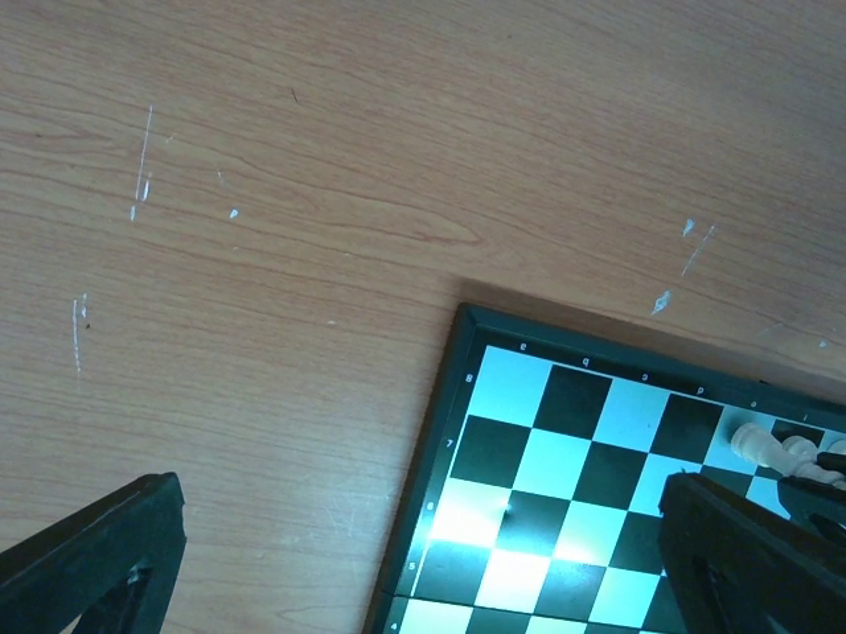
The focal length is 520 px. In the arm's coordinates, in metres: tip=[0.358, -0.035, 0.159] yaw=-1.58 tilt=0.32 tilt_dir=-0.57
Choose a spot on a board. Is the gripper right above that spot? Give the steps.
Board: at (559, 429)
Spot straight below the gripper: (366, 343)
Gap right in the image ≈ 0.087 m
Gap up in the image ≈ -0.041 m
Image right, in the arm's axes = (cos(yaw), sin(yaw)) = (cos(-1.58), sin(-1.58)) = (-0.009, -1.000)
Image up, in the arm's axes = (-sin(yaw), cos(yaw)) = (1.000, -0.009)
Move = gap right × image right + gap up × image up = 0.087 × (-0.009, -1.000) + (-0.041) × (1.000, -0.009) = (-0.042, -0.087) m
Target = tip + move = (0.358, -0.035) + (-0.042, -0.087) = (0.316, -0.122) m
Length of the move = √((-0.042)² + (-0.087)²) = 0.097 m
Lined up (within 0.02 m)? 0.097 ≥ 0.02, so no
